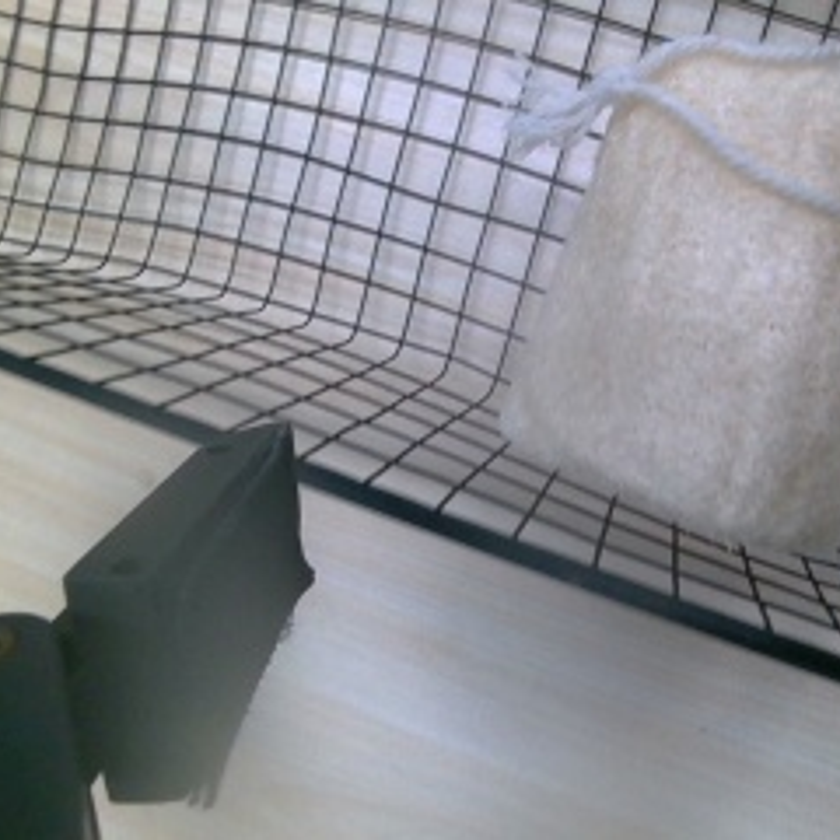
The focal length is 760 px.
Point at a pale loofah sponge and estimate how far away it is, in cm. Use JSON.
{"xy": [694, 393], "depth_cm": 11.8}
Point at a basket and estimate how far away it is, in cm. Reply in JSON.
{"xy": [183, 201], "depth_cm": 21.1}
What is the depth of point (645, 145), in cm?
12.3
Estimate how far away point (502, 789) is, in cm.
20.6
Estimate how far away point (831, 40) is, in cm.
16.7
